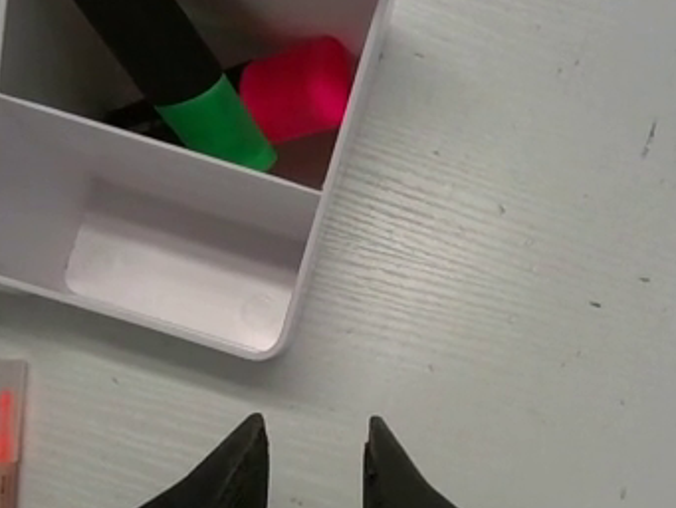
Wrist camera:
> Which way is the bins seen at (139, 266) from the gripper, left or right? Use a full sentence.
Relative to my fingers, the bins seen at (139, 266) is on my left.
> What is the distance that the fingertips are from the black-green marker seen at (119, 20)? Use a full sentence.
The gap between the jaw tips and the black-green marker seen at (119, 20) is about 12 centimetres.
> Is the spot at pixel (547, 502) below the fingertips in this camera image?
Yes.
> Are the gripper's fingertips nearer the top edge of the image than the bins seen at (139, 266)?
No.
